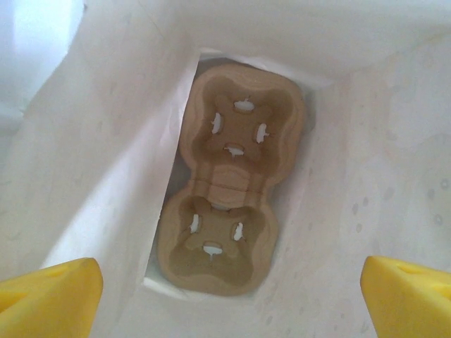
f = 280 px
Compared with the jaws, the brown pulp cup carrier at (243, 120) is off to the right.
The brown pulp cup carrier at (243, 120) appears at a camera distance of 28.7 cm.
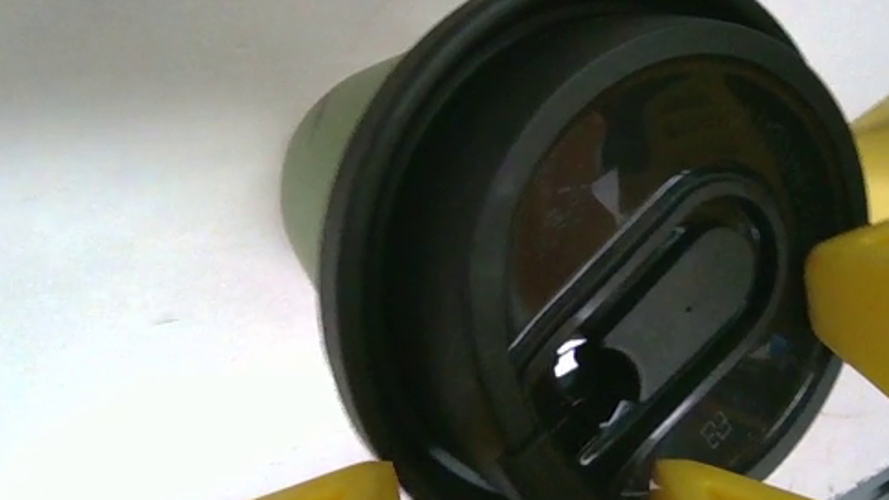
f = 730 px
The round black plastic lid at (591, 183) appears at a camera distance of 9.0 cm.
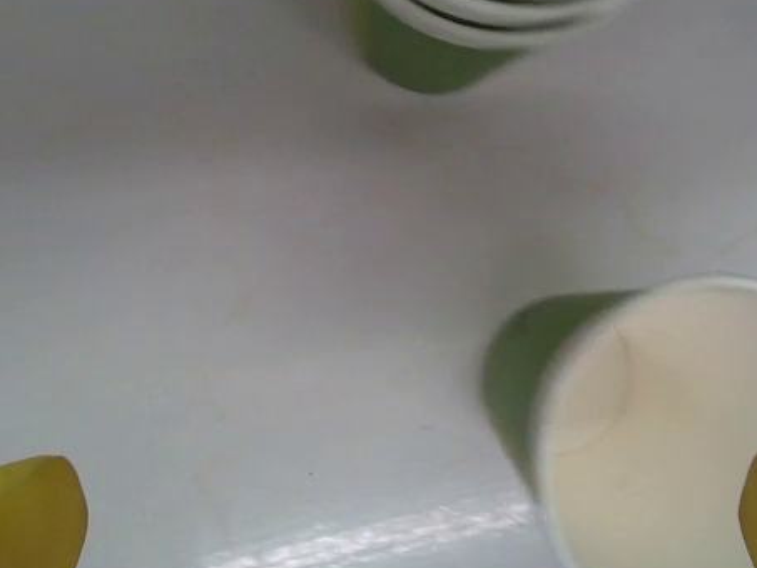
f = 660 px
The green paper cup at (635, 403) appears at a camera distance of 26.6 cm.
